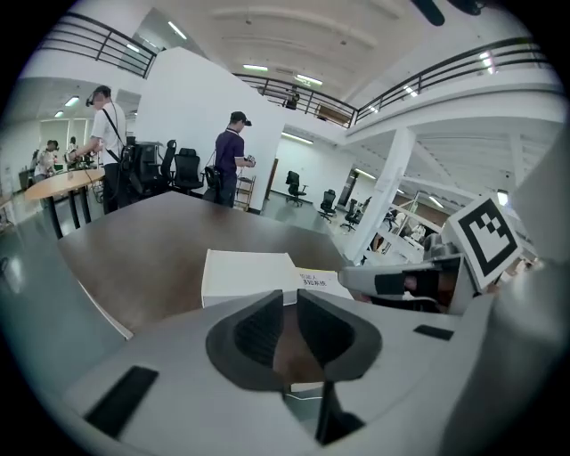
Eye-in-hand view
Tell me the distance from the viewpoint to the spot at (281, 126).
~7.6 ft.
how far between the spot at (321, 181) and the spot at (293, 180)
~3.6 ft.
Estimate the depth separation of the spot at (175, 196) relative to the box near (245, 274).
~1.4 ft.
